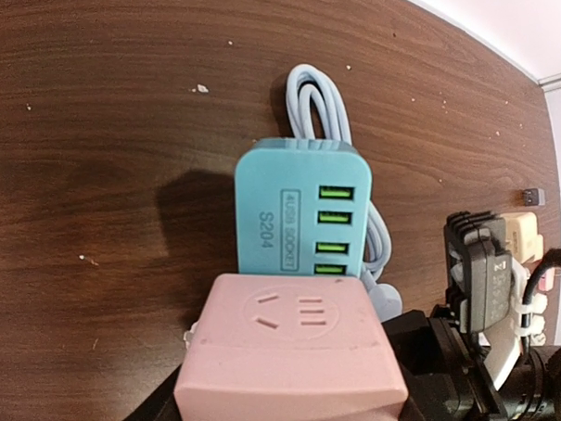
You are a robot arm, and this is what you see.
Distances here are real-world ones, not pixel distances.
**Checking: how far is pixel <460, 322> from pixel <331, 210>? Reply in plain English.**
approx 8.5 centimeters

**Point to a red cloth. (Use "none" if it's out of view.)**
none

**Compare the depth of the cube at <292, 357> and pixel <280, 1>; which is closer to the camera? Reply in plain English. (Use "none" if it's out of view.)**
The cube at <292, 357> is nearer the lens.

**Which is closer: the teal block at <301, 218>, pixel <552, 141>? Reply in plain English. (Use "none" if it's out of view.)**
It looks like the teal block at <301, 218> is nearer.

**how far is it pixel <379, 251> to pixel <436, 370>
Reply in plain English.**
They're about 10.2 centimeters apart.

